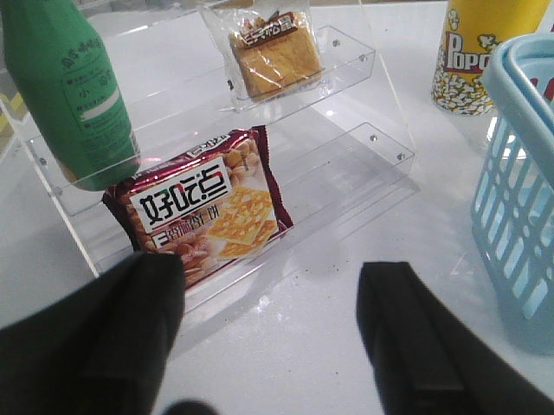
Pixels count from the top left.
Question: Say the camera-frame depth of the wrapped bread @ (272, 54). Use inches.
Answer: 16.0

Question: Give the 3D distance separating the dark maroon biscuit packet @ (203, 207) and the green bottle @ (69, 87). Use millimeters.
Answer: 133

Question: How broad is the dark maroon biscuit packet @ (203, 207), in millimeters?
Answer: 136

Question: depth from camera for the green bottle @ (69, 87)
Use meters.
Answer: 0.288

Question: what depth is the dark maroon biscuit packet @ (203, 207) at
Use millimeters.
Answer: 356

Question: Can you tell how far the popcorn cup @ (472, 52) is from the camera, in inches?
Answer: 20.2

